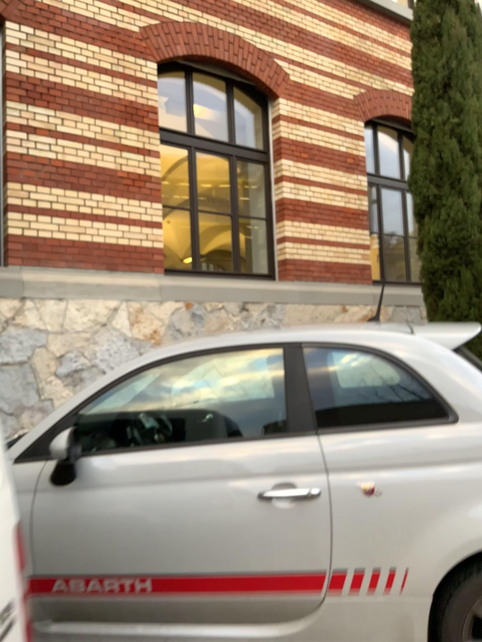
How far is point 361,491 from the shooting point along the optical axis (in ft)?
6.62

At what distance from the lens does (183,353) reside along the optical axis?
2404 mm

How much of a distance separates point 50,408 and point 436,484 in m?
3.78

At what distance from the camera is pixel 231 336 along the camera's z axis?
241 cm

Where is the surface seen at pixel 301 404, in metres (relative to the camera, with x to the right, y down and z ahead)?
(0.27, 0.39, 2.37)

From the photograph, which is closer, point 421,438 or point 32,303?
point 421,438

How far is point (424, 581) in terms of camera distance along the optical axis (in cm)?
194

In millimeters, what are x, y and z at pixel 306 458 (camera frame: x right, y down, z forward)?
(258, 564, 2100)

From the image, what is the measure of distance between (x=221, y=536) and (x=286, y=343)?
2.66 feet

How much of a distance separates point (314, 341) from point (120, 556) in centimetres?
117

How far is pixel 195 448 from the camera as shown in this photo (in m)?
2.18

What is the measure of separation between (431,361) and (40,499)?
1718 mm

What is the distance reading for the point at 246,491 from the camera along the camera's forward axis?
2.09 meters

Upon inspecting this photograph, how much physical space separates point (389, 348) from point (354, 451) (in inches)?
18.0

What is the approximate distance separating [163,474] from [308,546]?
0.63m

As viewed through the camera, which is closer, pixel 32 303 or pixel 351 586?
pixel 351 586

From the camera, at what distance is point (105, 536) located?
7.11 ft

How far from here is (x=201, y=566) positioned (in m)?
2.09

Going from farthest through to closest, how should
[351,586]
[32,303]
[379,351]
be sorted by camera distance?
[32,303], [379,351], [351,586]

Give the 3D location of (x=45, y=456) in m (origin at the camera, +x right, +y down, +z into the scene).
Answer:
(-0.85, 0.62, 2.35)

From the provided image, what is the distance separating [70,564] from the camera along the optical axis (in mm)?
2188

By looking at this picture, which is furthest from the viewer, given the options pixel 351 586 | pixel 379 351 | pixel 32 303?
pixel 32 303
